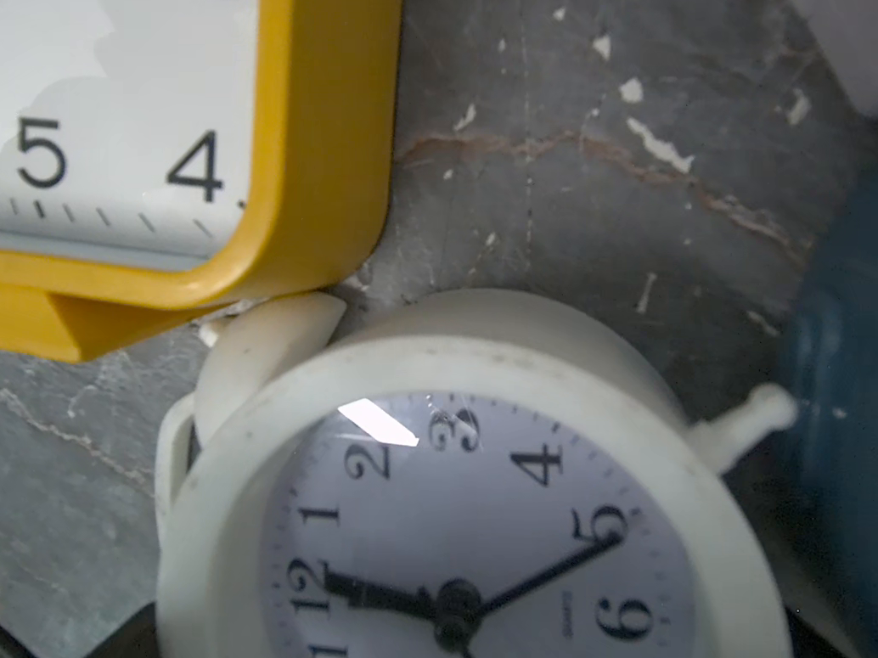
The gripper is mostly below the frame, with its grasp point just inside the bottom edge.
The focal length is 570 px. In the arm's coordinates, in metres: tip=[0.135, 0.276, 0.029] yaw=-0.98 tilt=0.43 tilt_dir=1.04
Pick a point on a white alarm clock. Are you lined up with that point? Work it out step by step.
White alarm clock: at (474, 610)
Going straight down, the gripper lands at: (464, 626)
Offset right in the picture ≈ 0.003 m
Offset up in the picture ≈ 0.010 m
Picture right, in the arm's axes = (cos(yaw), sin(yaw)) = (cos(-0.98), sin(-0.98)) = (0.557, -0.830)
Picture up, in the arm's axes = (-sin(yaw), cos(yaw)) = (0.830, 0.557)
Move = offset right · picture right + offset up · picture up = 0.003 · (0.557, -0.830) + 0.010 · (0.830, 0.557) = (0.010, 0.003) m
Goal = tip + move = (0.135, 0.276) + (0.010, 0.003) = (0.145, 0.279) m
Length of the move = √(0.010² + 0.003²) = 0.010 m
Lined up (within 0.02 m)? 0.010 < 0.02, so yes
